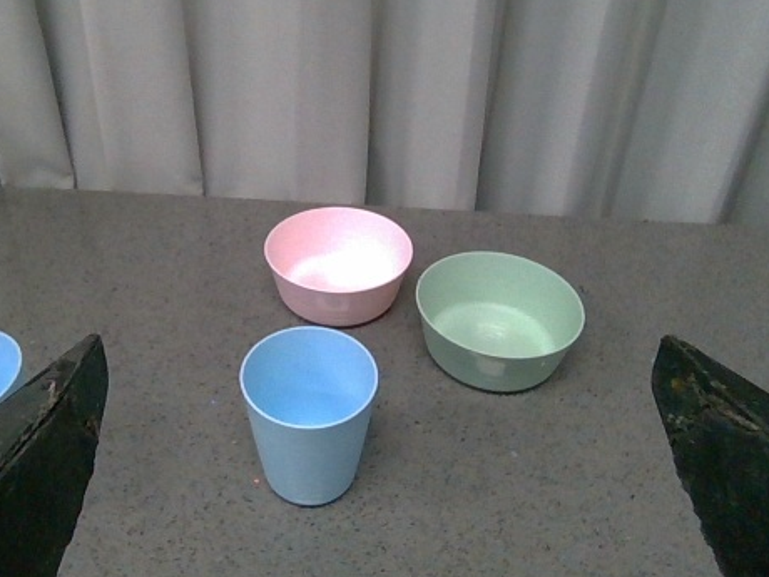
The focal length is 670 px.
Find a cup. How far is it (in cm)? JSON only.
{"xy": [308, 378], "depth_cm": 41.4}
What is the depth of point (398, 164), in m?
0.69
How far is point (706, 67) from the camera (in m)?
0.60
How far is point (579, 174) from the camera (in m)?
0.66
